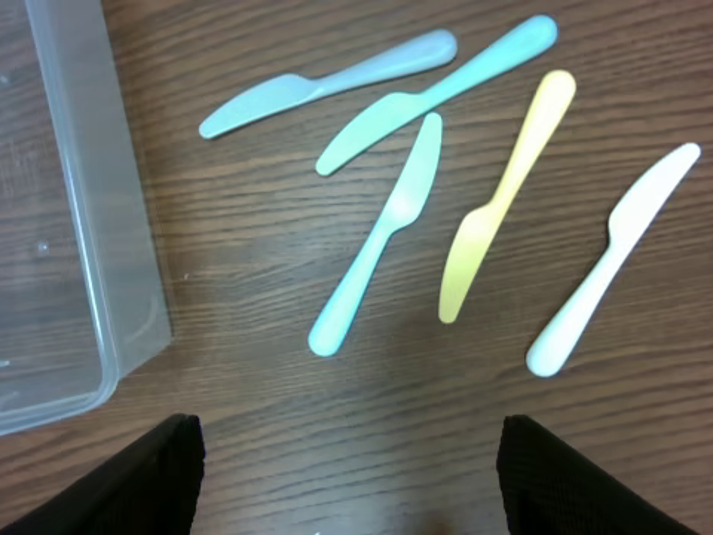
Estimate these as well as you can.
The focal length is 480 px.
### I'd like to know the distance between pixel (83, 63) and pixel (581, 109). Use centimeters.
~30 centimeters.

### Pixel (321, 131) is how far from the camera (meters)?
~0.32 meters.

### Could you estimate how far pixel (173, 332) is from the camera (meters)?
~0.33 meters.

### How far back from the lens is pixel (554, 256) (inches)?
~12 inches.

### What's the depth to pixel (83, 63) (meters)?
~0.27 meters.

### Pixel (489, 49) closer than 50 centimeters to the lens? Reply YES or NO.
YES.

